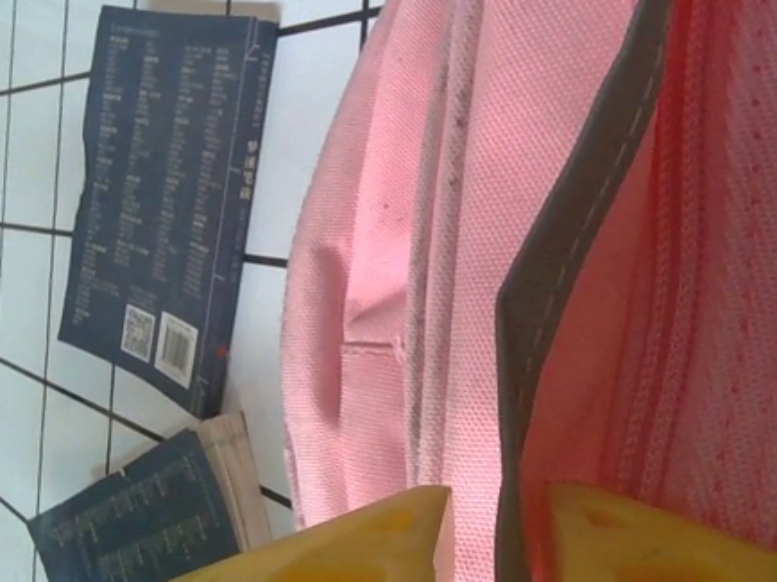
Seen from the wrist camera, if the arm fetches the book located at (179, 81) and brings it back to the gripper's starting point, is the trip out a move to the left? Yes
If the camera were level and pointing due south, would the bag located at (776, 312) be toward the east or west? West
